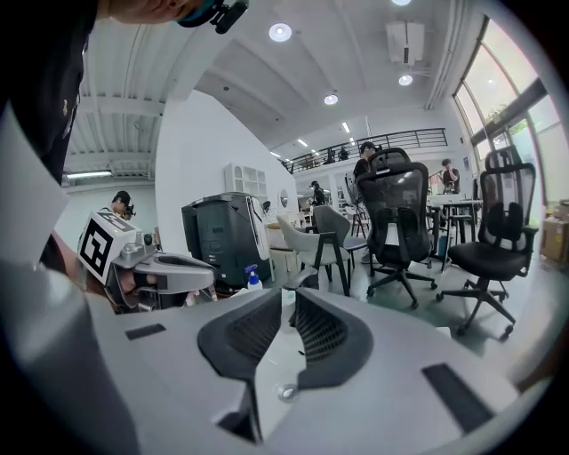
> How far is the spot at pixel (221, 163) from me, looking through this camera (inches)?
95.3 in.
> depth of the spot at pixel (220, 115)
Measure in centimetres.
236.7 cm.
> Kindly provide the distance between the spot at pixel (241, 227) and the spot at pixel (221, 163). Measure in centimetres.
191.1 cm.
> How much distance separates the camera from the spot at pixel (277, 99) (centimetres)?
425.8 cm.
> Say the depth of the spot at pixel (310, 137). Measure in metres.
5.618 m.
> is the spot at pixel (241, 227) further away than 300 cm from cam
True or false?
False.
